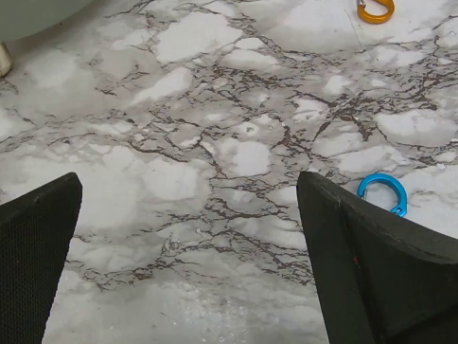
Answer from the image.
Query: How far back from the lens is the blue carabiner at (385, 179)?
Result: Seen from the camera, the blue carabiner at (385, 179) lies at a depth of 18.2 cm.
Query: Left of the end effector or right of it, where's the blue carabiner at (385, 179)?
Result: To bring the tool in line with the blue carabiner at (385, 179), nudge it right.
